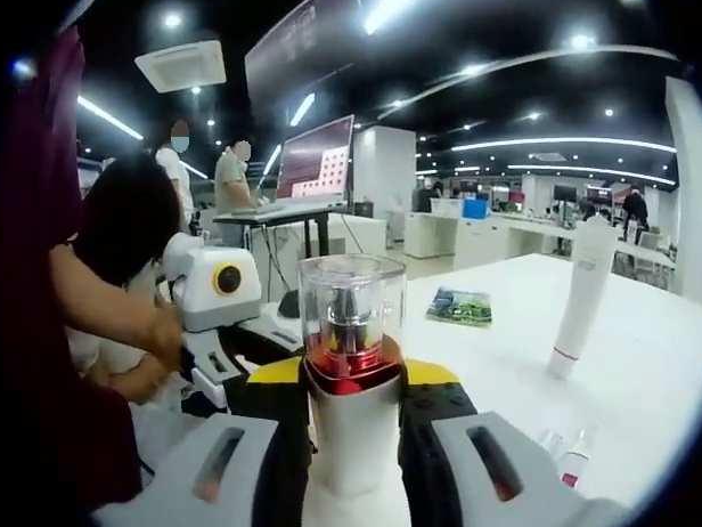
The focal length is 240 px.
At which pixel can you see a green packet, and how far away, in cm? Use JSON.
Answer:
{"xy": [460, 307], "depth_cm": 41.2}

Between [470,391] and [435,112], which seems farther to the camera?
[435,112]

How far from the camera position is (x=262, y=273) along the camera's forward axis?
171.8cm

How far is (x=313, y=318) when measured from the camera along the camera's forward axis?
0.296 ft

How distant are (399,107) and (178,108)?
3.774 meters

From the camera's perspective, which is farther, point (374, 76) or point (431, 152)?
point (431, 152)

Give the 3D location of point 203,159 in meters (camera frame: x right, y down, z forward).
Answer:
(-3.372, -2.340, 4.360)

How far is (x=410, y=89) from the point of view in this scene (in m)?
2.933

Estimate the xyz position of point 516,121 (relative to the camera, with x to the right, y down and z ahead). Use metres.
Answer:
(3.101, -2.634, 3.122)

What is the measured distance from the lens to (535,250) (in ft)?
8.048

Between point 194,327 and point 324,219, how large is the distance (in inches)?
25.69

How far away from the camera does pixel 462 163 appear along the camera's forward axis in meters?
4.930

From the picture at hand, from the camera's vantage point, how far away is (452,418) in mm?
59

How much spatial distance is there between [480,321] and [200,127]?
5.004 metres

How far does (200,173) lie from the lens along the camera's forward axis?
4.345 meters

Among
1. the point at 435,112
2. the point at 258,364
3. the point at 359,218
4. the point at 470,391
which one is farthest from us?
the point at 435,112

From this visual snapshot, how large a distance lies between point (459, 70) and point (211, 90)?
3.365 metres

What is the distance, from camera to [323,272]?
92 mm

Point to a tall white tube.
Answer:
(580, 297)
